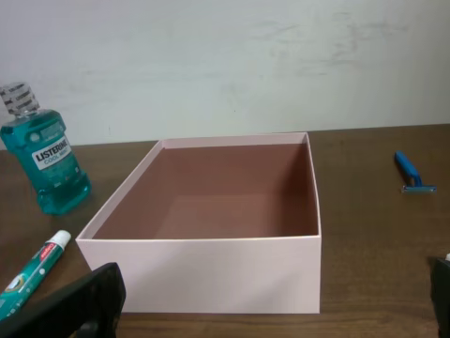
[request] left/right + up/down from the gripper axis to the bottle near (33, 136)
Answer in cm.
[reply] left by 30.1 / down by 5.1
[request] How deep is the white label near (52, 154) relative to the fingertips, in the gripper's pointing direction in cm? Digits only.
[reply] 29.9
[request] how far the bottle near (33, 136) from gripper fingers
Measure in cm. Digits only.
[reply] 42.1
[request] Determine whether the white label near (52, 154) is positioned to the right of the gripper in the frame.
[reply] no
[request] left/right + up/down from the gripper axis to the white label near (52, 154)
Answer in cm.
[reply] left by 29.1 / down by 7.9
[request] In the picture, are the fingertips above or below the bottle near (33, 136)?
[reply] below
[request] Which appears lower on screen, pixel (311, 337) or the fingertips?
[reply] pixel (311, 337)
